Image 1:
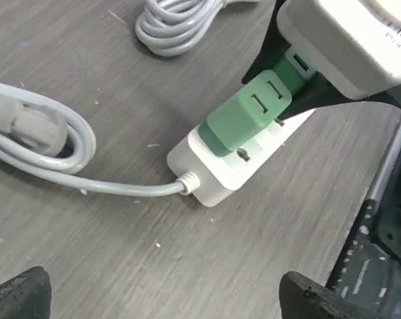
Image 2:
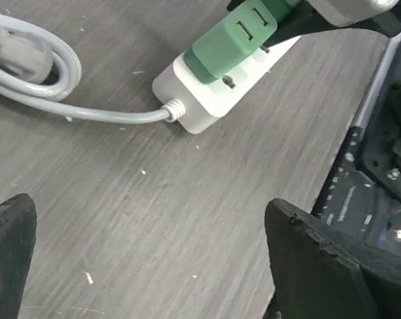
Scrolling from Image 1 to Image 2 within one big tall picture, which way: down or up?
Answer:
down
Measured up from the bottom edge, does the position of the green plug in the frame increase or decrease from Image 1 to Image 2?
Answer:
increase
